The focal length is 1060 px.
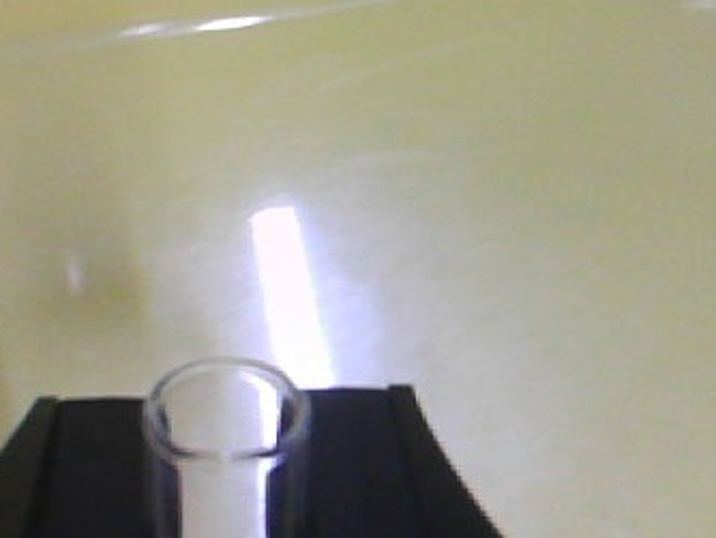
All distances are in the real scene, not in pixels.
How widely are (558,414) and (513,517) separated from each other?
2.2cm

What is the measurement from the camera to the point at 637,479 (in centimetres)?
22.2

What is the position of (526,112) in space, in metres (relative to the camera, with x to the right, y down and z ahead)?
(0.032, -0.030, 0.205)

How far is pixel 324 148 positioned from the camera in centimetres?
19.1

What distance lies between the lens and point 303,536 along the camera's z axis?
9.3cm

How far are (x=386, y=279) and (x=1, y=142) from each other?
0.07 m

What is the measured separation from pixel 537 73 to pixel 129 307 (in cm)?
8.9

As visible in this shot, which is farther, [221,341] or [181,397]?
[221,341]

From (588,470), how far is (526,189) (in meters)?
0.06

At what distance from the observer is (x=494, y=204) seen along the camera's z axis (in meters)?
0.20

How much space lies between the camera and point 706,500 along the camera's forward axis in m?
0.23

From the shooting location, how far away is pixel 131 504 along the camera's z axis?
9.3 cm

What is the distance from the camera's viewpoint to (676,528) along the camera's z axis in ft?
0.74

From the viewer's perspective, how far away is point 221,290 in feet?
0.61

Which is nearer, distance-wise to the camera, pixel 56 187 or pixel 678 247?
pixel 56 187

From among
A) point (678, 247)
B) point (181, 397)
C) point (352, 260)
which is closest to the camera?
point (181, 397)

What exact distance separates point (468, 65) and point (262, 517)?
115mm

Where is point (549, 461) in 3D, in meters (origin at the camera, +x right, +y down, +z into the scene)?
(0.037, 0.037, 0.214)

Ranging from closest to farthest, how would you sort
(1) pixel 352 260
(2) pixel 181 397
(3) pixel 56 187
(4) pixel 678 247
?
(2) pixel 181 397 < (3) pixel 56 187 < (1) pixel 352 260 < (4) pixel 678 247

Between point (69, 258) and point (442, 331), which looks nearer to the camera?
point (69, 258)

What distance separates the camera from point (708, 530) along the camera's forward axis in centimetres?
22.9

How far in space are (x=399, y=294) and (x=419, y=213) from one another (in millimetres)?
16

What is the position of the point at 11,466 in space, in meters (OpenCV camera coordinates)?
(-0.032, 0.018, 0.095)
